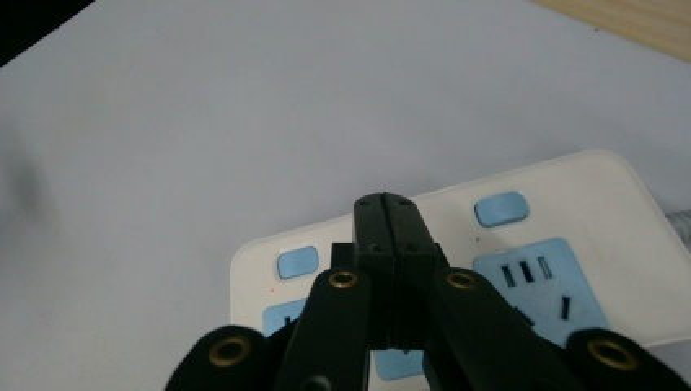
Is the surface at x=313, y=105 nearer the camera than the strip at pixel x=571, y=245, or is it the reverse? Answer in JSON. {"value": "strip at pixel x=571, y=245"}
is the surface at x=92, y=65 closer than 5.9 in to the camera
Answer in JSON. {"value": false}
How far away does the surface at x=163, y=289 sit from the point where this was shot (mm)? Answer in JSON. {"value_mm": 196}
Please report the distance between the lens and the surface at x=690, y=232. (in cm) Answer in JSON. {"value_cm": 12.5}
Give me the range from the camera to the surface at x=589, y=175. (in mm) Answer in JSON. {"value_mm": 133}
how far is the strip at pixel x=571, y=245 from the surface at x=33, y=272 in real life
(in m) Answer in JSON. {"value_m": 0.304}
